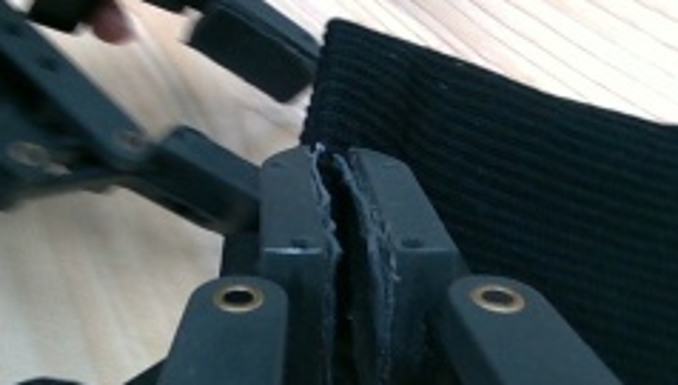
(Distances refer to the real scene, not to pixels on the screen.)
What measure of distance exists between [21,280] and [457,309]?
0.498ft

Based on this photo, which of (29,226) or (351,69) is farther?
(29,226)

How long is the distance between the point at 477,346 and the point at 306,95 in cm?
15.5

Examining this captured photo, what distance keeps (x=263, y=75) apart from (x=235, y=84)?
31 millimetres

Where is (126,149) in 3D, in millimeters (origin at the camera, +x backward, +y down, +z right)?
(-130, -9, -46)

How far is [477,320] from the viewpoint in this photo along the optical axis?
0.066 metres

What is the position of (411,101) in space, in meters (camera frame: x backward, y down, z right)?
(-0.131, -0.019, 0.015)

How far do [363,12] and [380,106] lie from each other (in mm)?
115

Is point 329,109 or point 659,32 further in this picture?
point 659,32

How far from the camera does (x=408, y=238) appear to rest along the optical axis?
0.077 metres

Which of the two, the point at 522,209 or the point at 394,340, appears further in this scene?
the point at 522,209

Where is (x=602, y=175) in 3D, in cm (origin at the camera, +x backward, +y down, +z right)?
(-13.1, -0.4, 5.3)

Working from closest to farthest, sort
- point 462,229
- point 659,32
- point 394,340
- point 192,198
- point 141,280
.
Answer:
point 394,340, point 462,229, point 192,198, point 141,280, point 659,32

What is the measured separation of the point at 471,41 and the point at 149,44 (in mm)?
121

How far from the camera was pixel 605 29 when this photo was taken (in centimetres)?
21.2

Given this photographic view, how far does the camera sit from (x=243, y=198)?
0.146 metres

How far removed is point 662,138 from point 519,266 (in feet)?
0.154

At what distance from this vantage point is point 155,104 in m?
0.215

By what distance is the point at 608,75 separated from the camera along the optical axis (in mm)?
199

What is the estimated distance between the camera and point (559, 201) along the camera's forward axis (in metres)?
0.128

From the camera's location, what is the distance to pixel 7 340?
164mm

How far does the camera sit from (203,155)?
0.141 meters

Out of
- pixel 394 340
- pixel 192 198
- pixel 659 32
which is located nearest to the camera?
pixel 394 340
